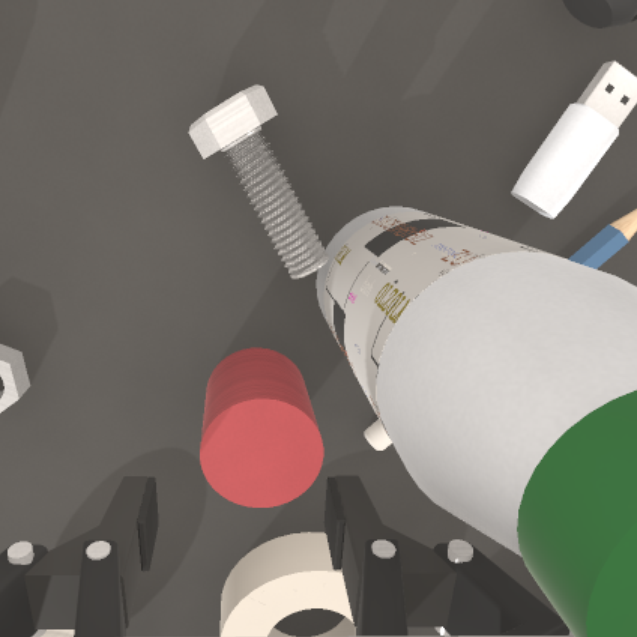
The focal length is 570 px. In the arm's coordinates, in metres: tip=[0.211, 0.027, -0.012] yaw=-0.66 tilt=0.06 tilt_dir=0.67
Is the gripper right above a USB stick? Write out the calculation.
USB stick: pixel (579, 140)
Spot straight below the gripper: (241, 485)
Offset right in the picture ≈ 0.088 m
Offset up in the picture ≈ 0.084 m
Picture right, in the arm's axes = (cos(yaw), sin(yaw)) = (cos(-0.66), sin(-0.66)) = (0.790, -0.613)
Picture up, in the arm's axes = (-sin(yaw), cos(yaw)) = (0.613, 0.790)
Move = offset right × picture right + offset up × picture up = 0.088 × (0.790, -0.613) + 0.084 × (0.613, 0.790) = (0.121, 0.012) m
Target = tip + move = (0.211, 0.027) + (0.121, 0.012) = (0.332, 0.039) m
Distance to move = √(0.121² + 0.012²) = 0.122 m
Lined up (within 0.02 m)? 0.122 ≥ 0.02, so no
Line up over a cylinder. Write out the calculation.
Cylinder: pixel (259, 430)
Spot straight below the gripper: (241, 485)
Offset right in the picture ≈ 0.005 m
Offset up in the picture ≈ 0.016 m
Picture right, in the arm's axes = (cos(yaw), sin(yaw)) = (cos(-0.66), sin(-0.66)) = (0.790, -0.613)
Picture up, in the arm's axes = (-sin(yaw), cos(yaw)) = (0.613, 0.790)
Move = offset right × picture right + offset up × picture up = 0.005 × (0.790, -0.613) + 0.016 × (0.613, 0.790) = (0.014, 0.010) m
Target = tip + move = (0.211, 0.027) + (0.014, 0.010) = (0.225, 0.037) m
Distance to move = √(0.014² + 0.010²) = 0.017 m
Lined up before the move (within 0.02 m)? 0.017 < 0.02, so yes
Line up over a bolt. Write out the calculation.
Bolt: pixel (263, 178)
Spot straight below the gripper: (241, 485)
Offset right in the picture ≈ 0.007 m
Offset up in the picture ≈ 0.075 m
Picture right, in the arm's axes = (cos(yaw), sin(yaw)) = (cos(-0.66), sin(-0.66)) = (0.790, -0.613)
Picture up, in the arm's axes = (-sin(yaw), cos(yaw)) = (0.613, 0.790)
Move = offset right × picture right + offset up × picture up = 0.007 × (0.790, -0.613) + 0.075 × (0.613, 0.790) = (0.052, 0.055) m
Target = tip + move = (0.211, 0.027) + (0.052, 0.055) = (0.263, 0.082) m
Distance to move = √(0.052² + 0.055²) = 0.076 m
Lined up before the move (within 0.02 m)? 0.076 ≥ 0.02, so no
